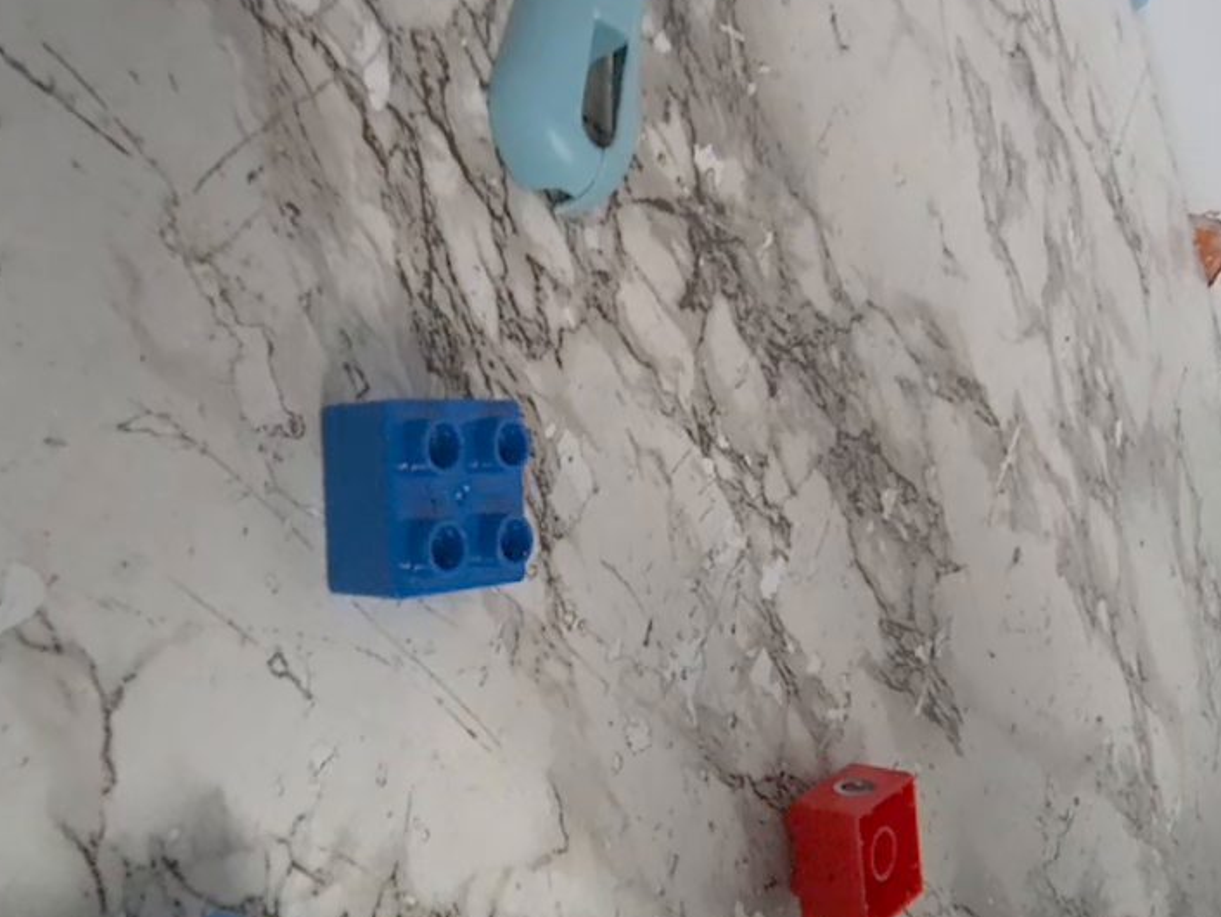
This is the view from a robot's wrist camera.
Query: If y coordinates were measured upward from the bottom edge of the photo, which of the square blue brick at <424, 499> or the red brick at <851, 850> would have the larger y?
Result: The square blue brick.
Query: In a depth map where nearer surfaces are rendered brighter, which of the square blue brick at <424, 499> or the red brick at <851, 850> would appear darker?
Result: The red brick.
Query: Does a tool sliding straight from the square blue brick at <424, 499> to the red brick at <851, 850> move toward the image's right edge?
Result: Yes.
Query: Which would be the incorrect pick if the instruction was 'take the one on the right in this view', the square blue brick at <424, 499> or the red brick at <851, 850>?
Result: The square blue brick.
Query: Suppose a laser rangefinder on the camera measures both. Which reflection returns later, the square blue brick at <424, 499> or the red brick at <851, 850>?
Result: The red brick.
